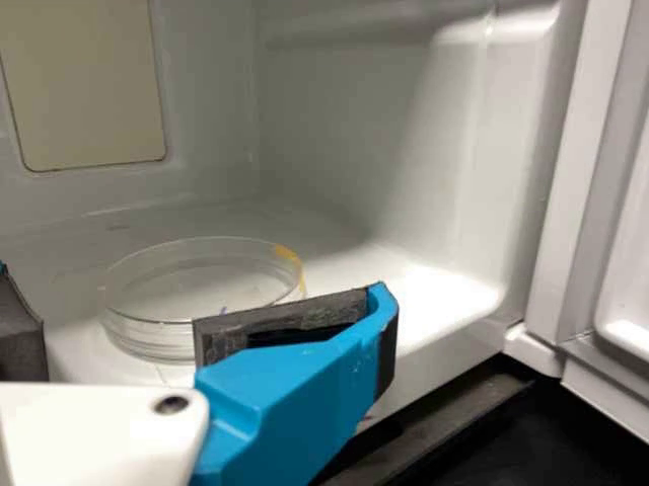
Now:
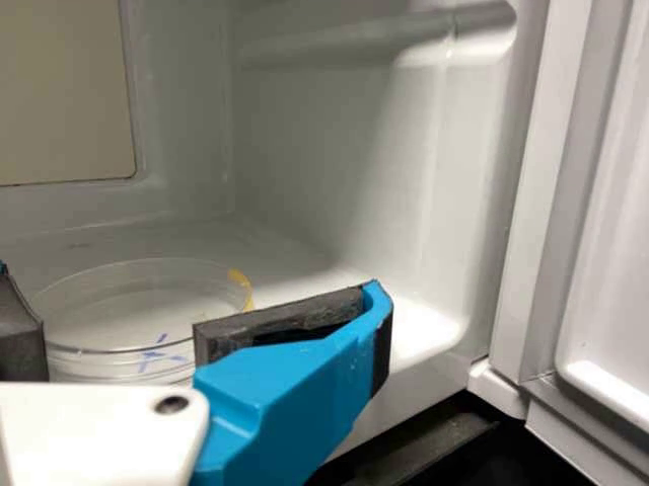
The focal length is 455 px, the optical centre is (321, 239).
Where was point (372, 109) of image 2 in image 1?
[408, 87]
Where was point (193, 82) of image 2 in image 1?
[218, 63]
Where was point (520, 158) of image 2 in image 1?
[560, 131]
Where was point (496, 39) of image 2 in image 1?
[538, 16]
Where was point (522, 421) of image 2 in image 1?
[558, 379]
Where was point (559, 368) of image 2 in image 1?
[598, 327]
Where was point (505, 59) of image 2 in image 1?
[547, 35]
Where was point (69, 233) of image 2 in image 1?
[106, 215]
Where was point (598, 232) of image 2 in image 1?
[639, 200]
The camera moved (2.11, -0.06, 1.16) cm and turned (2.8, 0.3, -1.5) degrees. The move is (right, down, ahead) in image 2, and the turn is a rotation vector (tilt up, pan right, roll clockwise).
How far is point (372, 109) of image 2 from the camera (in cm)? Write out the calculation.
Same point in image 1: (408, 87)
Lens distortion: small
With the camera's turn undone = (408, 87) rotated by (-2.8, -0.3, 1.5) degrees = (408, 114)
Disparity in x = 408 - 372 = 36 px
Pixels from centre = 408 - 321 = 87 px
Depth = (focal length * move right - pixels from centre * move ahead) / disparity = (455 * 2.11 - 87 * 1.16) / 36 = (960.05 - 100.92) / 36 = 859.13 / 36 = 23.9 cm
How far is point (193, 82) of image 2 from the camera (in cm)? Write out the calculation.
Same point in image 1: (218, 63)
Lens distortion: small
With the camera's turn undone = (218, 63) rotated by (-2.8, -0.3, 1.5) degrees = (222, 85)
Disparity in x = 222 - 193 = 29 px
Pixels from centre = 222 - 321 = -99 px
Depth = (focal length * move right - pixels from centre * move ahead) / disparity = (455 * 2.11 - (-99) * 1.16) / 29 = (960.05 - (-114.84)) / 29 = 1074.89 / 29 = 37.1 cm
